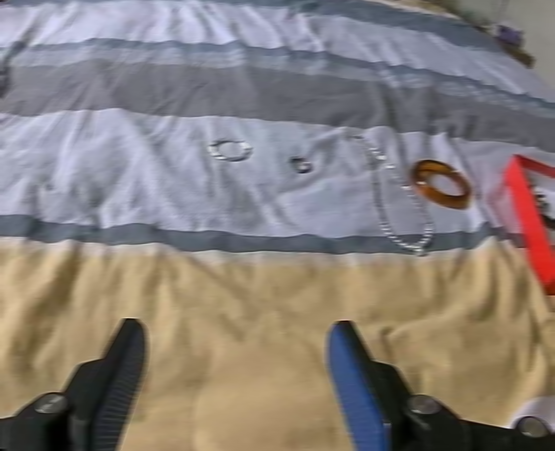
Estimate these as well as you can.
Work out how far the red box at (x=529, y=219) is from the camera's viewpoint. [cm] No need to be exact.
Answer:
39 cm
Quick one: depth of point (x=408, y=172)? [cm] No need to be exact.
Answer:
43 cm
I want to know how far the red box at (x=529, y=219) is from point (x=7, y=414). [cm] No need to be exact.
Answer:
53 cm
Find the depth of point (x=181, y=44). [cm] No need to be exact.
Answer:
61 cm
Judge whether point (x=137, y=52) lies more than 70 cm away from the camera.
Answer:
no
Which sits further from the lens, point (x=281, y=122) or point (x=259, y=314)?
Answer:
point (x=281, y=122)
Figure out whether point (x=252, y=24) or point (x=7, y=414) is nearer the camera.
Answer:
point (x=7, y=414)
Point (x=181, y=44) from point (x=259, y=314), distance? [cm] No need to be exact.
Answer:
52 cm
